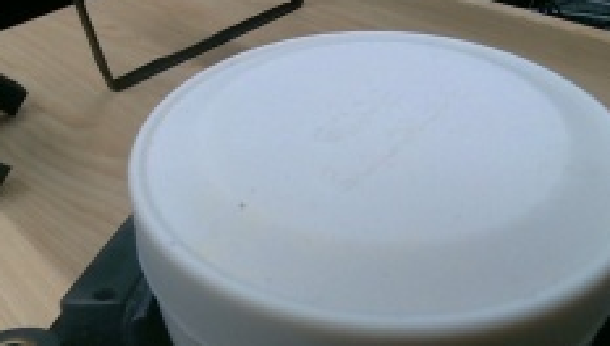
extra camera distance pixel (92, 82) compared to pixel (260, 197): 45cm
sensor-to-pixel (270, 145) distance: 7cm
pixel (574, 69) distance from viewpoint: 47cm
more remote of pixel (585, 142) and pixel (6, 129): pixel (6, 129)
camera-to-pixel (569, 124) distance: 7cm
